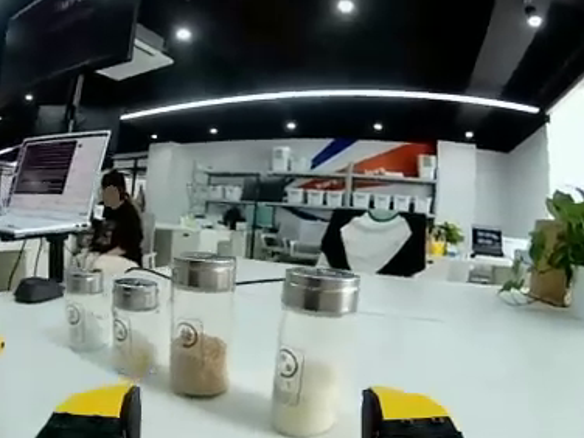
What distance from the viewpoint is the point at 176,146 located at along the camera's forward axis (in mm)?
5474

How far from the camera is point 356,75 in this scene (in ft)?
12.939

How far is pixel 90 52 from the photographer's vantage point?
602 millimetres

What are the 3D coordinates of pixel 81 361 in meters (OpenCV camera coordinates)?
(-0.212, 0.144, 0.262)

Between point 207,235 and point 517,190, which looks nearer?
point 207,235

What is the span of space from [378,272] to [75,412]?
4.172 feet

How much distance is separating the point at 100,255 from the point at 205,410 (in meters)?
2.116

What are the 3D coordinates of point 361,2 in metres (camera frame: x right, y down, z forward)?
(0.685, -1.964, 2.475)

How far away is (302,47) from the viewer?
133.92 inches

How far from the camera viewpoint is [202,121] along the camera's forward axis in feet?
17.861

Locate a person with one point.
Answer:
(118, 221)

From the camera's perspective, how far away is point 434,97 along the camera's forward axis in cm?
350.6

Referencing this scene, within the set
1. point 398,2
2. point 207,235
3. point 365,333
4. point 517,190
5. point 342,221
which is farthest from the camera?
point 517,190

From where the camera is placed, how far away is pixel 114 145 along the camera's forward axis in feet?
5.957

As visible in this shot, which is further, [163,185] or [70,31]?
[163,185]

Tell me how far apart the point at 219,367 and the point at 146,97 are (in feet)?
17.379

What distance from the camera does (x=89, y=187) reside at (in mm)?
690

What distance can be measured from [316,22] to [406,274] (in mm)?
2762
